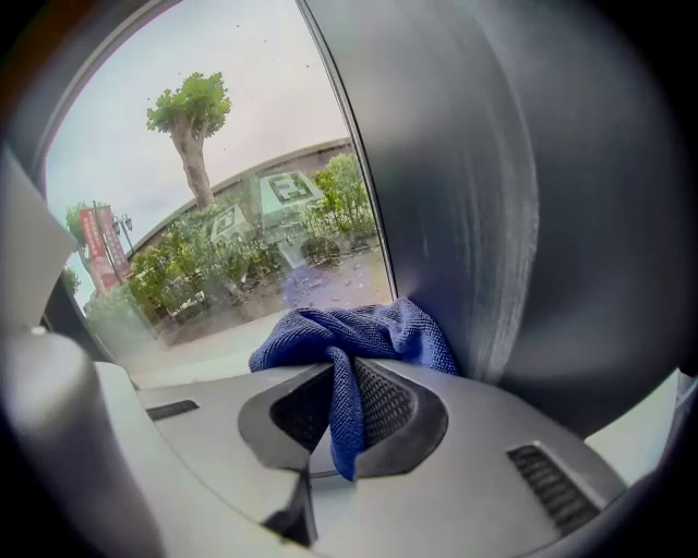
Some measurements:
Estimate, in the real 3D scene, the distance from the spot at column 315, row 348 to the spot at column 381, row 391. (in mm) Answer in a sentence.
The spot at column 381, row 391 lies at a distance from the spot at column 315, row 348 of about 45 millimeters.
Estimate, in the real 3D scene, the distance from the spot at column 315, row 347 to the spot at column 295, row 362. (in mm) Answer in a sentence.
The spot at column 295, row 362 lies at a distance from the spot at column 315, row 347 of about 16 millimeters.
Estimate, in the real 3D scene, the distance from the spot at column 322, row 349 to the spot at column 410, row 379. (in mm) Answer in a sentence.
The spot at column 410, row 379 lies at a distance from the spot at column 322, row 349 of about 54 millimeters.
